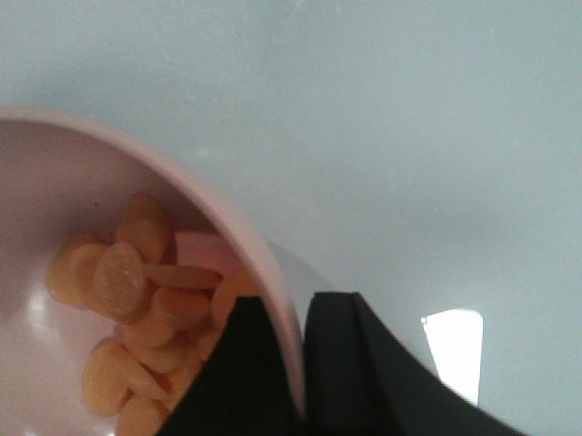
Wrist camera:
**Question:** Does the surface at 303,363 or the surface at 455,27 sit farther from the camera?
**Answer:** Farther: the surface at 455,27

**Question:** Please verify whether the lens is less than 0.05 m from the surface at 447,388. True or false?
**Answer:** False.

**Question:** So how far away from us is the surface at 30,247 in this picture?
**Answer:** Somewhere near 0.17 m.

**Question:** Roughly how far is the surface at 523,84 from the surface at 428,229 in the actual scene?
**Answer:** Looks like 0.07 m.

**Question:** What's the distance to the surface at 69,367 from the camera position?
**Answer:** The camera is 0.18 m from the surface at 69,367.

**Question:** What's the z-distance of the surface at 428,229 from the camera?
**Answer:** Looks like 0.18 m.

